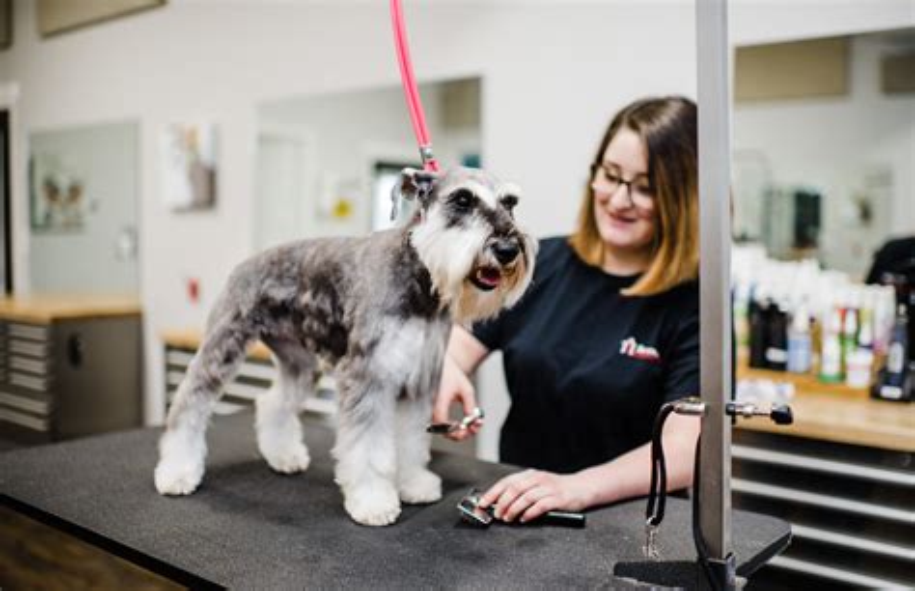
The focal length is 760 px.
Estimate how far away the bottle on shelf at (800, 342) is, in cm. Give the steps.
Opposite edges: (799, 306), (799, 373)
Physical size: about 21.5 cm
Size in pixels = 373 - 306 = 67 px
Distance from the camera = focal length * physical size / size in pixels = 760 * 21.5 / 67 = 243.9 cm
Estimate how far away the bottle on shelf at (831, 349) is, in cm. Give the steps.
Opposite edges: (831, 309), (831, 382)
Physical size: about 22.8 cm
Size in pixels = 382 - 309 = 73 px
Distance from the camera = focal length * physical size / size in pixels = 760 * 22.8 / 73 = 237.4 cm
